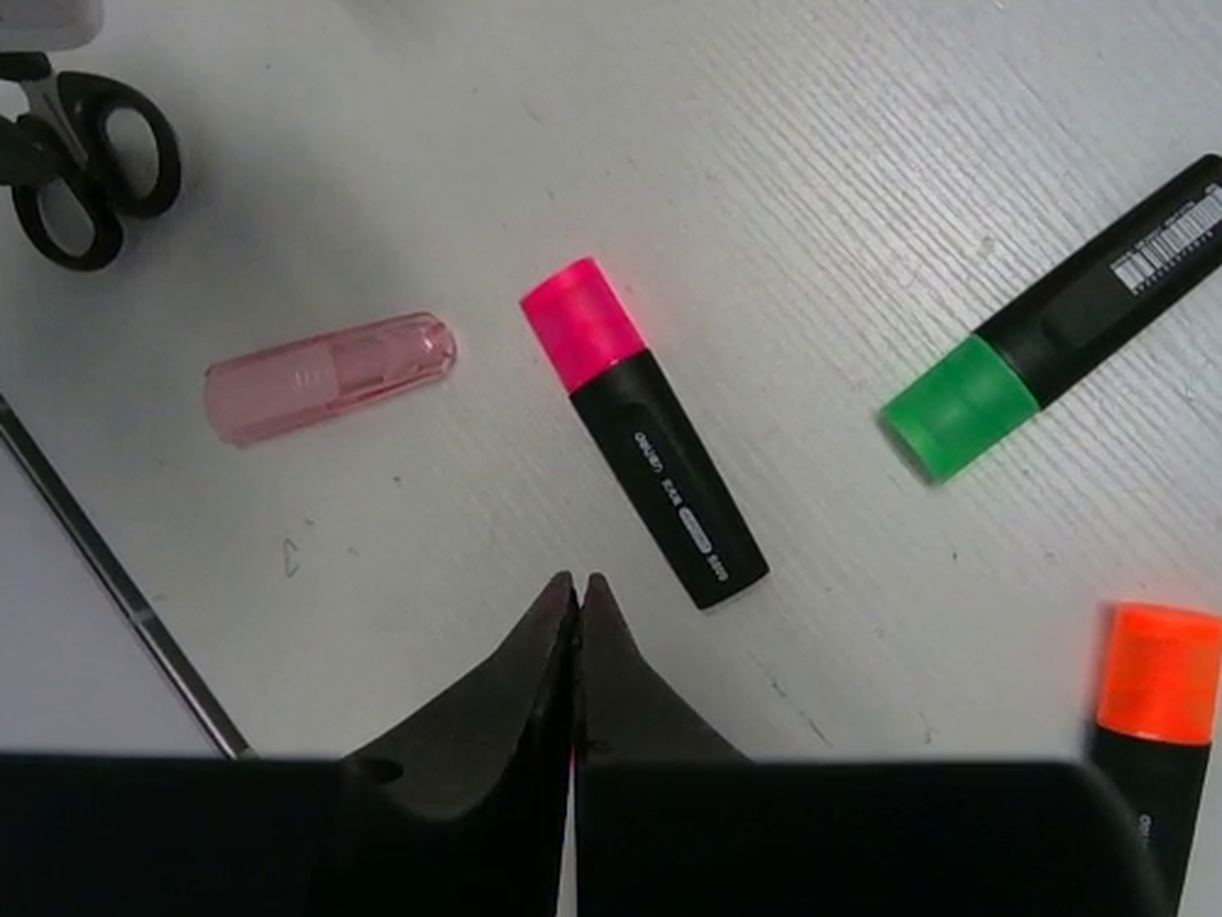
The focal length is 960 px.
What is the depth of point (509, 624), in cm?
29.8
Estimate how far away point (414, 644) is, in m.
0.306
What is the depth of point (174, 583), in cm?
32.7
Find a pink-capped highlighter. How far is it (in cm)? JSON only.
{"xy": [621, 394], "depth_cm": 27.0}
